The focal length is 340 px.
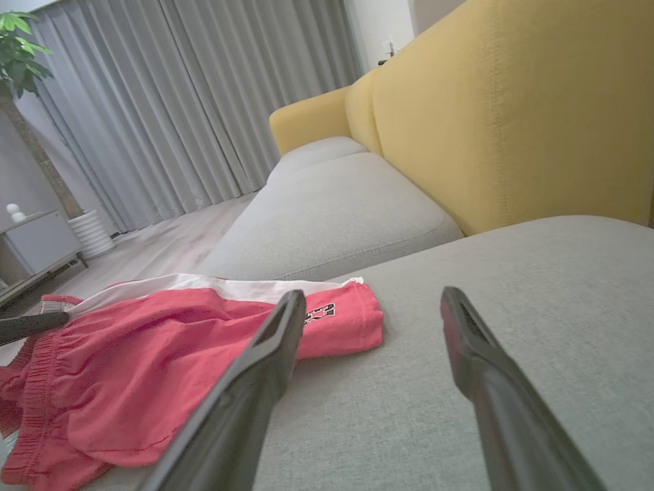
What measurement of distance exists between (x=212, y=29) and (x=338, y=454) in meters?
3.83

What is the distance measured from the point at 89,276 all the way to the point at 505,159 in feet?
9.40

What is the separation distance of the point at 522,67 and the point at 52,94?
4214mm

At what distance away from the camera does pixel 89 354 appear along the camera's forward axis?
28.0cm

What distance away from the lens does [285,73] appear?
11.093 ft

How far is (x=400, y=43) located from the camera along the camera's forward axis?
6.180 feet

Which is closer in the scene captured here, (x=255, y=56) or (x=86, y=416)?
(x=86, y=416)

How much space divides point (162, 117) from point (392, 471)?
3930 mm

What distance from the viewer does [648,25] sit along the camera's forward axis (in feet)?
1.43

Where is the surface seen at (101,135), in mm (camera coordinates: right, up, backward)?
(-2152, 1050, -3540)

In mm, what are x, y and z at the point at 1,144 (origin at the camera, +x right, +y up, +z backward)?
(-2559, 794, -2907)

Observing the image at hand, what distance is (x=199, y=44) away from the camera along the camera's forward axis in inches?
130.05

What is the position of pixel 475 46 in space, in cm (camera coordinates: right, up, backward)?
(22.5, 30.3, -50.6)

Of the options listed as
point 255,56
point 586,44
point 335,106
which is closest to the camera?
point 586,44

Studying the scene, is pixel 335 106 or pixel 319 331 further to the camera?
pixel 335 106

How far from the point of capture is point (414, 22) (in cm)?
159.3

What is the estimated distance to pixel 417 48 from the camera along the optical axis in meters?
0.80

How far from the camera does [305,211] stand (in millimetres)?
820

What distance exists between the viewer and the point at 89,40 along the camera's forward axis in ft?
10.75

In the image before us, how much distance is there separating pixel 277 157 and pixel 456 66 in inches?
126.89

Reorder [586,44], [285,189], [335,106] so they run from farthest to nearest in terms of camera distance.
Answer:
[335,106] → [285,189] → [586,44]

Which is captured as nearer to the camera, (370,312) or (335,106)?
(370,312)

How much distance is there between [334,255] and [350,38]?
10.904ft
